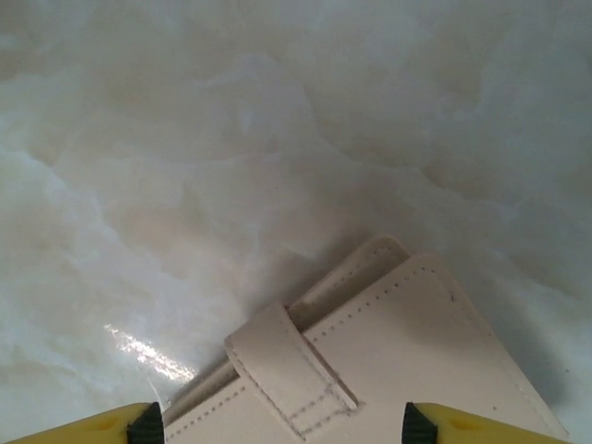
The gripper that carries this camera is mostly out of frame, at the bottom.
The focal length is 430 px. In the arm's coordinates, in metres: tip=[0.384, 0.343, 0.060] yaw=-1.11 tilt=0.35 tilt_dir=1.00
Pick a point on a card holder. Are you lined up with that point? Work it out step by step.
Card holder: at (388, 366)
Spot straight below the gripper: (301, 370)
Offset right in the image ≈ 0.025 m
Offset up in the image ≈ 0.001 m
Image right, in the arm's axes = (cos(yaw), sin(yaw)) = (cos(-1.11), sin(-1.11)) = (0.445, -0.896)
Image up, in the arm's axes = (-sin(yaw), cos(yaw)) = (0.896, 0.445)
Move = offset right × image right + offset up × image up = 0.025 × (0.445, -0.896) + 0.001 × (0.896, 0.445) = (0.012, -0.022) m
Goal = tip + move = (0.384, 0.343) + (0.012, -0.022) = (0.396, 0.321) m
Length of the move = √(0.012² + (-0.022)²) = 0.025 m
Lined up (within 0.02 m)? 0.025 ≥ 0.02, so no
